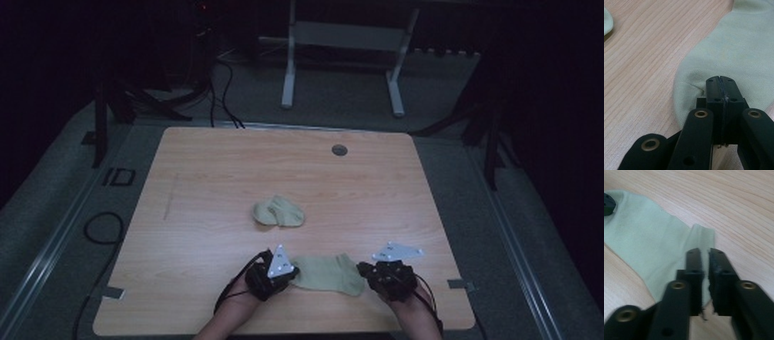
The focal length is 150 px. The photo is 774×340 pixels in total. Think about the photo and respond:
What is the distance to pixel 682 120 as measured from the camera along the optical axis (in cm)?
9.6

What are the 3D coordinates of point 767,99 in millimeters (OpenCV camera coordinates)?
(56, 10, 104)

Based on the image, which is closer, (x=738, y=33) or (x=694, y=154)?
(x=694, y=154)

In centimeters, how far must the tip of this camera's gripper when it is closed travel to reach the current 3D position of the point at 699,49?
4.8

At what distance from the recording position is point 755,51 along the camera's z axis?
127 millimetres

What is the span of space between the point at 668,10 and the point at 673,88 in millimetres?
101

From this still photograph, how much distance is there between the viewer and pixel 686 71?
0.359 ft

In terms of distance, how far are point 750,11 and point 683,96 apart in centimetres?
11.9

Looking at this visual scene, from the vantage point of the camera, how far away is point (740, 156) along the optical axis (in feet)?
0.23

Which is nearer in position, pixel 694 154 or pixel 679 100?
pixel 694 154

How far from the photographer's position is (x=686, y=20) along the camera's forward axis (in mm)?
160

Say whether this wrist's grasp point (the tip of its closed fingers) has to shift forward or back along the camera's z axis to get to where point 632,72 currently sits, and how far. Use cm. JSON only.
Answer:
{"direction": "forward", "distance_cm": 2.3}

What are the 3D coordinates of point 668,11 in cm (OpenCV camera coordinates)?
(-2.2, -8.0, 17.1)

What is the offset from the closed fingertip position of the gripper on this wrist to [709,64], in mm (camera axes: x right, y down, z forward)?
(-5, -23, 3)

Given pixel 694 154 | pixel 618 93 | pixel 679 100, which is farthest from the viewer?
pixel 618 93

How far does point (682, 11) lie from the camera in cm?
16.9

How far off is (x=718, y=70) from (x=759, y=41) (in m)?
0.06

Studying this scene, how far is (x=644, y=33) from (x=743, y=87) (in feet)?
0.37

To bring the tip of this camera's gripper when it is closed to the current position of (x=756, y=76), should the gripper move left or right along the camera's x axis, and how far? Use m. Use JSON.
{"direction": "right", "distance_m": 0.028}

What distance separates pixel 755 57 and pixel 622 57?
0.386 ft

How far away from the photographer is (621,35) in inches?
6.30

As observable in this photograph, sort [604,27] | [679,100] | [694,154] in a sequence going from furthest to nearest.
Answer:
[604,27]
[679,100]
[694,154]

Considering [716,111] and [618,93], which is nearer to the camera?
[716,111]

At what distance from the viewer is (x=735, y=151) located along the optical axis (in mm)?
92

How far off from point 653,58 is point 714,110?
0.09m

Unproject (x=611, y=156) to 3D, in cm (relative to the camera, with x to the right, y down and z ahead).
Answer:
(-4.9, 4.5, 10.3)

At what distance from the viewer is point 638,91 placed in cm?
12.5
